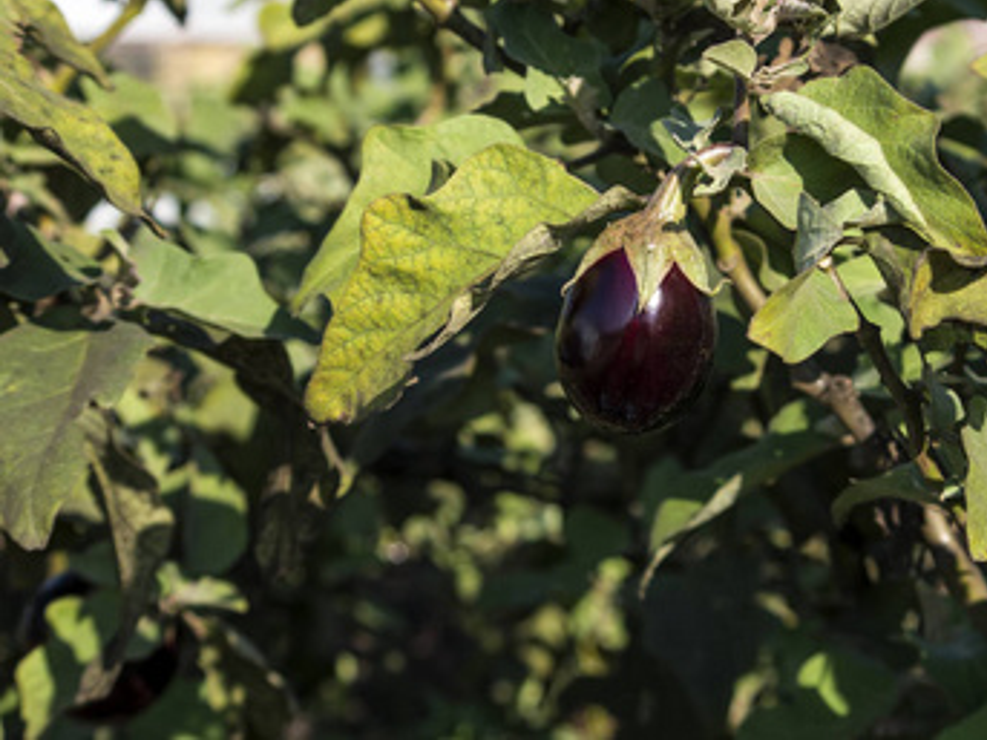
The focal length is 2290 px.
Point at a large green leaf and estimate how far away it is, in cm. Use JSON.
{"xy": [430, 269], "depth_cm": 110.5}
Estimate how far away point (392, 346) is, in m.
1.103
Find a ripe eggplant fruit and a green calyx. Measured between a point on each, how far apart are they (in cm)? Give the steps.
Ripe eggplant fruit: pixel (640, 321), depth ≈ 110.1 cm
Green calyx: pixel (657, 240), depth ≈ 109.0 cm
Difference in the image plane ≈ 3.9 cm
Depth difference = 110.1 - 109.0 = 1.1 cm
Total distance = √(difference in the image plane² + depth difference²) = √(3.9² + 1.1²) = 4.1 cm
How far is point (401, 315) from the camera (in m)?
1.105
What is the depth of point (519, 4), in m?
1.358
